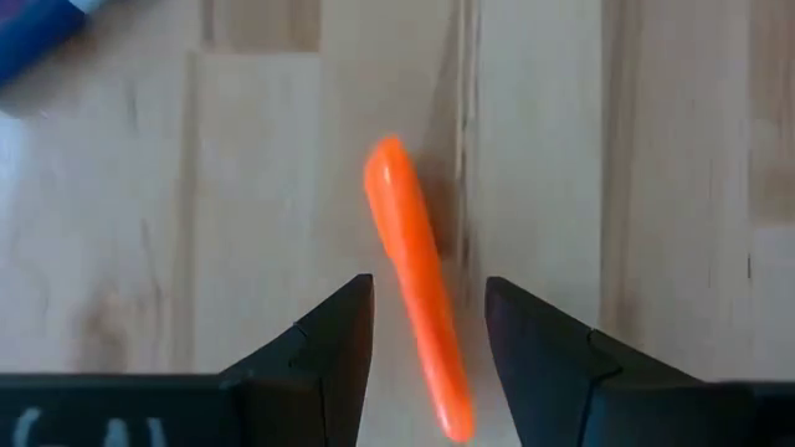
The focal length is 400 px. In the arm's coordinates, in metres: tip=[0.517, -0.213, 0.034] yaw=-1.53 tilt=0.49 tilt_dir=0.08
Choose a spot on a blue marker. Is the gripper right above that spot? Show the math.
Blue marker: at (40, 22)
Going straight down, the gripper lands at: (437, 297)
Error right in the image ≈ -0.114 m
Error up in the image ≈ 0.078 m
Image right, in the arm's axes = (cos(yaw), sin(yaw)) = (cos(-1.53), sin(-1.53)) = (0.041, -0.999)
Image up, in the arm's axes = (-sin(yaw), cos(yaw)) = (0.999, 0.041)
Move = error right × image right + error up × image up = -0.114 × (0.041, -0.999) + 0.078 × (0.999, 0.041) = (0.073, 0.117) m
Target = tip + move = (0.517, -0.213) + (0.073, 0.117) = (0.590, -0.096) m
Distance to move = √(0.073² + 0.117²) = 0.138 m
Lined up (within 0.02 m)? 0.138 ≥ 0.02, so no
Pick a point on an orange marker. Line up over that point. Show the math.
Orange marker: at (399, 210)
Going straight down, the gripper lands at: (437, 297)
Error right in the image ≈ -0.010 m
Error up in the image ≈ 0.021 m
Image right, in the arm's axes = (cos(yaw), sin(yaw)) = (cos(-1.53), sin(-1.53)) = (0.041, -0.999)
Image up, in the arm's axes = (-sin(yaw), cos(yaw)) = (0.999, 0.041)
Move = error right × image right + error up × image up = -0.010 × (0.041, -0.999) + 0.021 × (0.999, 0.041) = (0.021, 0.011) m
Target = tip + move = (0.517, -0.213) + (0.021, 0.011) = (0.538, -0.202) m
Distance to move = √(0.021² + 0.011²) = 0.024 m
Lined up before the move (within 0.02 m)? 0.024 ≥ 0.02, so no
